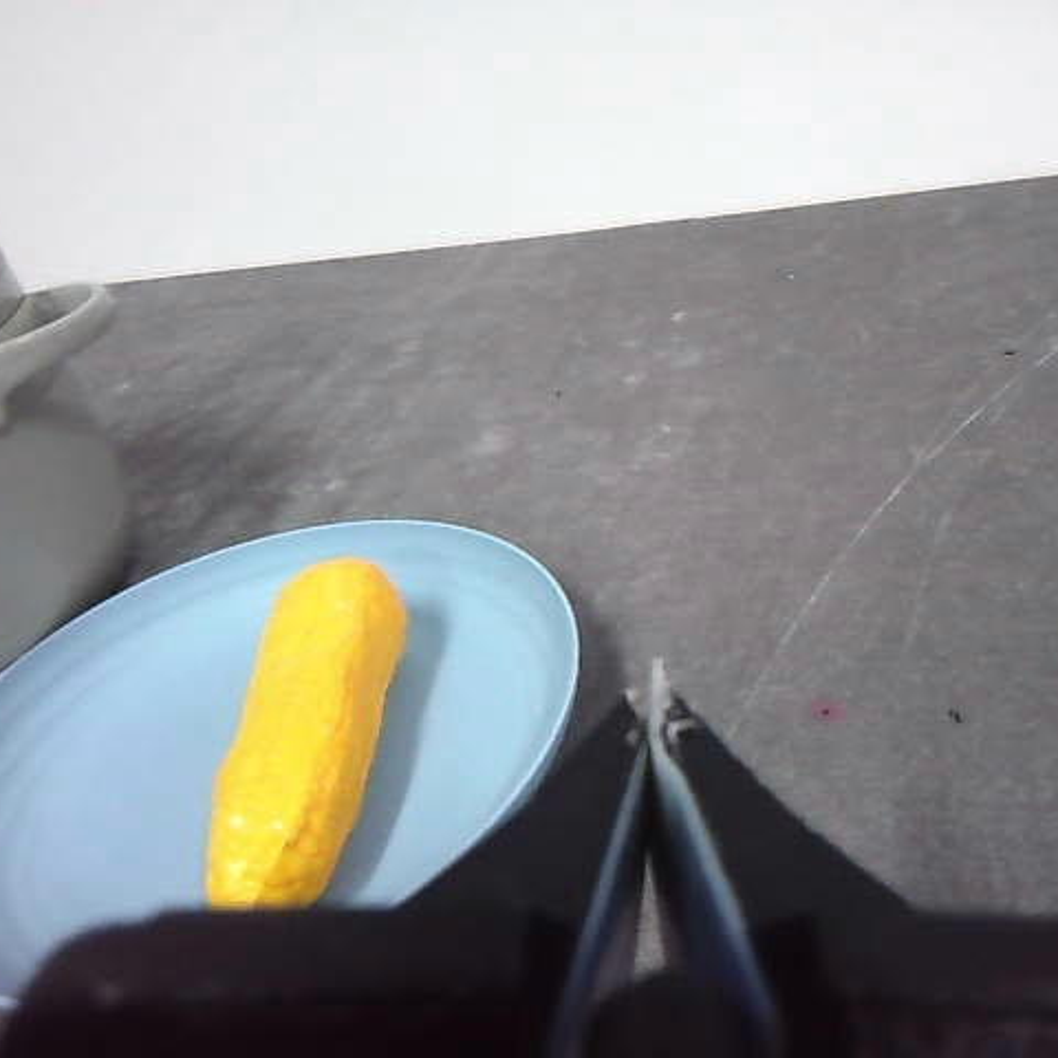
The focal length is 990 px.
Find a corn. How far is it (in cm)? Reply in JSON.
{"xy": [289, 787], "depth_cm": 25.4}
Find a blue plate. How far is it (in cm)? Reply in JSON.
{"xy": [73, 772], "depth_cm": 31.5}
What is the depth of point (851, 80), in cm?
66.9
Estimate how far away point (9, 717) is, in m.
0.322
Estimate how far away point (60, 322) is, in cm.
32.2
